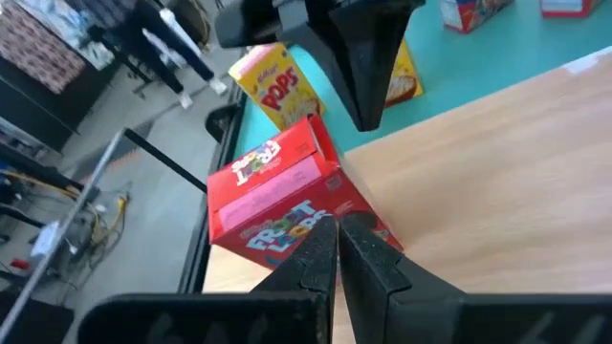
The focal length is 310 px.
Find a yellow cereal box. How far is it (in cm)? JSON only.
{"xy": [266, 73], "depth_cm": 37.6}
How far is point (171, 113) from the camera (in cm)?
321.8
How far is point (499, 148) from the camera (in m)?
0.230
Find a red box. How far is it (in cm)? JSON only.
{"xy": [285, 186], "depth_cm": 12.7}
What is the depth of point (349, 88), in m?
0.188
